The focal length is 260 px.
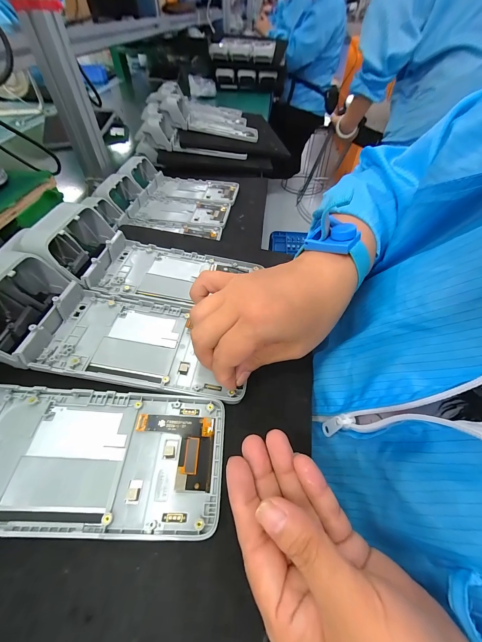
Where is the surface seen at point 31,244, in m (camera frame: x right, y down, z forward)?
(-0.172, -0.063, 0.215)

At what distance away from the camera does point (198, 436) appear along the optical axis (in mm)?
176

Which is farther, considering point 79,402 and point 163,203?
point 163,203

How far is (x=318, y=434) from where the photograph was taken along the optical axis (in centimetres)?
22.3

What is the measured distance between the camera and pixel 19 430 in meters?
0.167

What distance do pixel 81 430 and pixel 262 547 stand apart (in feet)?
0.423

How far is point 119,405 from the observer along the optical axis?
0.602 ft

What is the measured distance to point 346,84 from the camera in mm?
1796

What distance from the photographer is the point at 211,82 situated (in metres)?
1.185

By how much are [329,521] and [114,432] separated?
138 mm

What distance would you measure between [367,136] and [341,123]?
0.189 m

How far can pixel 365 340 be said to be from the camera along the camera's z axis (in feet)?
0.614

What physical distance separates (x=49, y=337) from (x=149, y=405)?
10.3 centimetres

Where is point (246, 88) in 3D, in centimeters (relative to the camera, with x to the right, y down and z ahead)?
(3.0, -120.6, 135.6)

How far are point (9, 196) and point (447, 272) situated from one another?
47.7cm

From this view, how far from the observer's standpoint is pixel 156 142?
0.573m

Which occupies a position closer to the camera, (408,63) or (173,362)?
(173,362)

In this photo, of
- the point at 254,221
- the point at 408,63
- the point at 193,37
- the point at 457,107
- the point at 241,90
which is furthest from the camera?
the point at 193,37

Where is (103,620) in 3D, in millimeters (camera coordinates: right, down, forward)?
(-67, 146, 128)

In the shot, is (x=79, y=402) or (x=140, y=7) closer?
(x=79, y=402)

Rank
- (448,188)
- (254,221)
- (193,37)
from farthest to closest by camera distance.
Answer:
(193,37) > (254,221) > (448,188)

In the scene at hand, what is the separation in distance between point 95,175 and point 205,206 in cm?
23.4

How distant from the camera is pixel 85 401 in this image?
0.602ft
